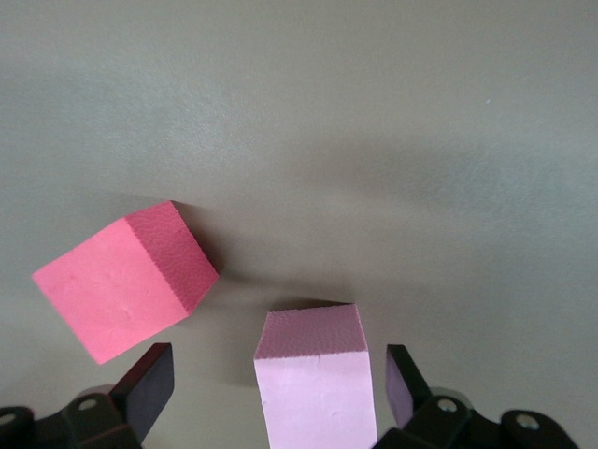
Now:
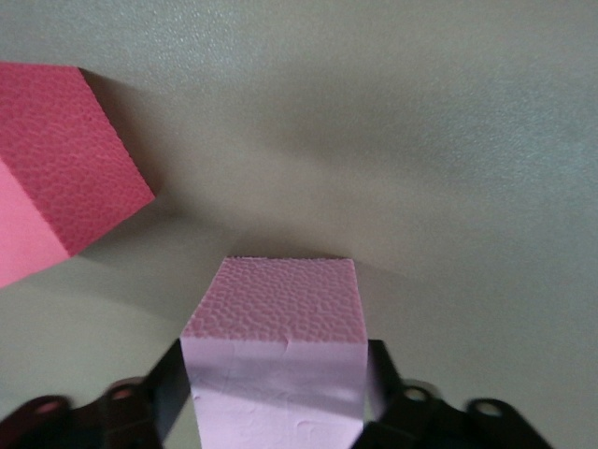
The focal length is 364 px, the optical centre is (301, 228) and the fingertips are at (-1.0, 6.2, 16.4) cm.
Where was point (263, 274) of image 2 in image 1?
[297, 319]
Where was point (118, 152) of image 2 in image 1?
[196, 249]
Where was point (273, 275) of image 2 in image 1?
[303, 319]
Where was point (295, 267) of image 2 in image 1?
[318, 313]
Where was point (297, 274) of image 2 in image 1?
[319, 317]
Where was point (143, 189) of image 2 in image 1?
[212, 271]
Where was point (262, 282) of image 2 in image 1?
[297, 324]
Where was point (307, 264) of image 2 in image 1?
[325, 310]
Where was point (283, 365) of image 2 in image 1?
[318, 372]
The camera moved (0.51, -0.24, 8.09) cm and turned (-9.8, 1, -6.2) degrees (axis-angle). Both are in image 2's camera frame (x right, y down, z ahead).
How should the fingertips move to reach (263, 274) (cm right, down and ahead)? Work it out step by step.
Match in image 1: (297, 319)
Lens distortion: small
With the camera's turn undone = (297, 319) rotated by (9.8, -1, 6.2) degrees = (285, 254)
Parallax in x = 285 - 263 = 22 px
Pixels from centre = 285 - 301 = -16 px
Depth = (focal length * move right - pixels from centre * move ahead) / parallax = (364 * 0.51 - (-16) * 8.09) / 22 = (185.64 - (-129.44)) / 22 = 315.08 / 22 = 14.3 cm
Right of the camera = (x - centre x) * depth / focal length = (263 - 301) * 14.3 / 364 = -1.5 cm
Down from the camera = (y - centre y) * depth / focal length = (274 - 228) * 14.3 / 364 = 1.8 cm
Offset = (right, down, depth) - fingertips = (-1.5, 1.8, 14.3) - (-1.0, 6.2, 16.4) = (-0.5, -4.4, -2.1) cm
Would the fingertips close on that exact spot? no
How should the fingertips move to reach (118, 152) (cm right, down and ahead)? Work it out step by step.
Match in image 1: (196, 249)
Lens distortion: small
With the camera's turn undone = (196, 249) rotated by (9.8, -1, 6.2) degrees = (190, 175)
Parallax in x = 190 - 118 = 72 px
Pixels from centre = 190 - 301 = -111 px
Depth = (focal length * move right - pixels from centre * move ahead) / parallax = (364 * 0.51 - (-111) * 8.09) / 72 = (185.64 - (-897.99)) / 72 = 1083.63 / 72 = 15.1 cm
Right of the camera ≈ -7.8 cm
Down from the camera ≈ -3.1 cm
Offset = (right, down, depth) - fingertips = (-7.8, -3.1, 15.1) - (-1.0, 6.2, 16.4) = (-6.8, -9.3, -1.3) cm
Would the fingertips close on that exact spot? no
